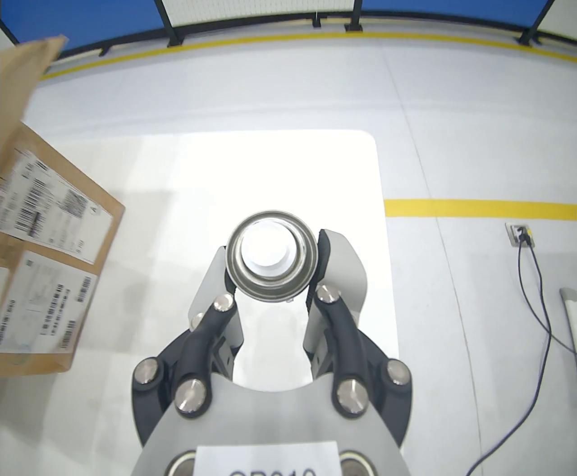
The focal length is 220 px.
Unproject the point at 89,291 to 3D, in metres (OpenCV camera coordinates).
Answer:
(-0.243, 0.068, 0.273)

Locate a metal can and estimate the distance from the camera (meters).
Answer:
(271, 260), 0.086 meters

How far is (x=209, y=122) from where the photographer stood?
4.258ft

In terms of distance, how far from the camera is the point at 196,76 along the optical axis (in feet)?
4.980

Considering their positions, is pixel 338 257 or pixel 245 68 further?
pixel 245 68

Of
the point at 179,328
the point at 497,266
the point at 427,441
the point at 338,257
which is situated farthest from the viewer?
the point at 497,266

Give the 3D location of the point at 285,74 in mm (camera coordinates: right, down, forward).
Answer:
(43, -1134, 1452)

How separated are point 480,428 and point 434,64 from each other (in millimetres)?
2052

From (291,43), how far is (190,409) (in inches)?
86.46

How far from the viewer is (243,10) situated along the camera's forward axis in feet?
5.120

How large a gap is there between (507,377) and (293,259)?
105.9cm

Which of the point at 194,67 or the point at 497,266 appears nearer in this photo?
the point at 497,266

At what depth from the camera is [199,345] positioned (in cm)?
7.3

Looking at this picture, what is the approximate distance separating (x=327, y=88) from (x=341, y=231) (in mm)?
1465

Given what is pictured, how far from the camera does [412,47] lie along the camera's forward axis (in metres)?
1.495

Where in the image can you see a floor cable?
(537, 289)

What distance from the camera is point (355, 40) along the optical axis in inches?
61.58

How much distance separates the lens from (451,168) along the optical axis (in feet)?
3.351

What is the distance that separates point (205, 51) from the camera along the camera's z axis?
164.8 centimetres
